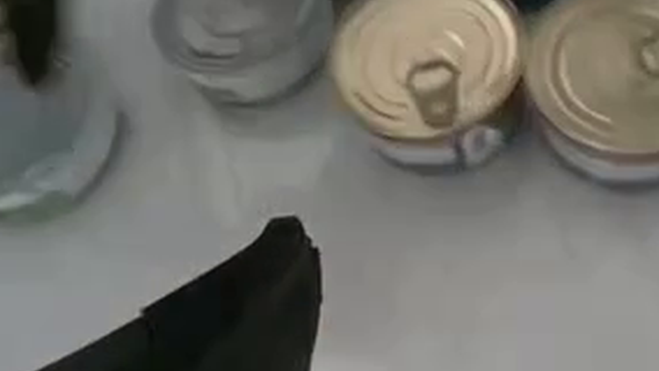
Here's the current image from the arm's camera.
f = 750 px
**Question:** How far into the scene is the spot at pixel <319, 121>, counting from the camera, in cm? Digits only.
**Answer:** 37.8

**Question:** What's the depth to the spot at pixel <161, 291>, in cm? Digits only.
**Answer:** 36.4

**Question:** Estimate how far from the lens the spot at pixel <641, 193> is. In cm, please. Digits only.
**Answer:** 31.4

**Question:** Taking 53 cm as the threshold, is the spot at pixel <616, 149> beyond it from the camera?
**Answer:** No.

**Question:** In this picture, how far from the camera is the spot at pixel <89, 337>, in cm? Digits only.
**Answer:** 36.5

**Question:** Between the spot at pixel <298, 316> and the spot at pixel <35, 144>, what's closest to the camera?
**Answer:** spot at pixel <298, 316>

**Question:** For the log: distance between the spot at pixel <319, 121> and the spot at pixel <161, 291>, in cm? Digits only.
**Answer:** 10.7

